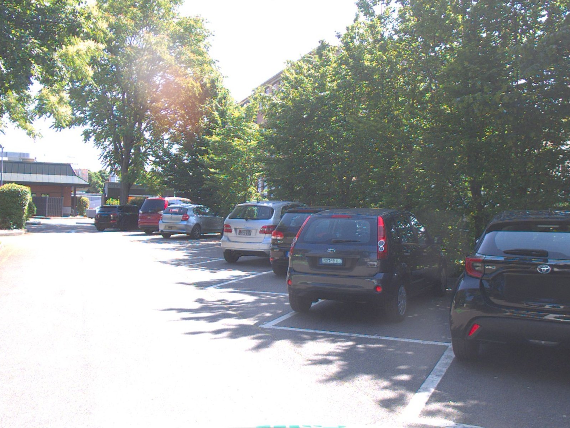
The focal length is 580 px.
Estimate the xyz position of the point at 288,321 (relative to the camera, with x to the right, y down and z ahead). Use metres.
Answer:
(0.04, 1.39, 7.88)

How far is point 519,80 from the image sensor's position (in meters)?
9.13

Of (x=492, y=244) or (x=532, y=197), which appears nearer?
(x=492, y=244)

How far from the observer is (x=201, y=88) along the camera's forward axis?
36.0 meters

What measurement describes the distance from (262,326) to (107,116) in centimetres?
3294

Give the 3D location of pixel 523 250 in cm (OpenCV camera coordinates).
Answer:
(271, 40, 661)

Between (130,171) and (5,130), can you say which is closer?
(5,130)

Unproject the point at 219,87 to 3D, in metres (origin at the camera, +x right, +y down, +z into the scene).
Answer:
(-4.12, -7.60, 36.30)

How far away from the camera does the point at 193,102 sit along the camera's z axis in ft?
115

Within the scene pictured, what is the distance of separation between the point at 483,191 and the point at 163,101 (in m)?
29.9

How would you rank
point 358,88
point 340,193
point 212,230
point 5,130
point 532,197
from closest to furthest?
point 532,197 → point 358,88 → point 340,193 → point 5,130 → point 212,230

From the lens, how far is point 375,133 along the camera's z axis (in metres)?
13.8

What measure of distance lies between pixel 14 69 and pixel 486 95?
1055cm

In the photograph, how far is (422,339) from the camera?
6.71 metres

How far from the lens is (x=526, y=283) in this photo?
525 cm

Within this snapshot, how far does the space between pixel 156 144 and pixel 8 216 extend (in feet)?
41.8

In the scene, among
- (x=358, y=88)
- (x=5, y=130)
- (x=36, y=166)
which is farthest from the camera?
(x=36, y=166)

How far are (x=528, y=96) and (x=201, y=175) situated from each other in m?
27.3

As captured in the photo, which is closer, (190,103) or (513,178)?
(513,178)

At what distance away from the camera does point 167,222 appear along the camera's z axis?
2469 cm

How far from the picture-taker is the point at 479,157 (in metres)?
12.9

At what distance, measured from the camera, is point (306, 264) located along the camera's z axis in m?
7.93

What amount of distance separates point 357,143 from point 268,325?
730 cm
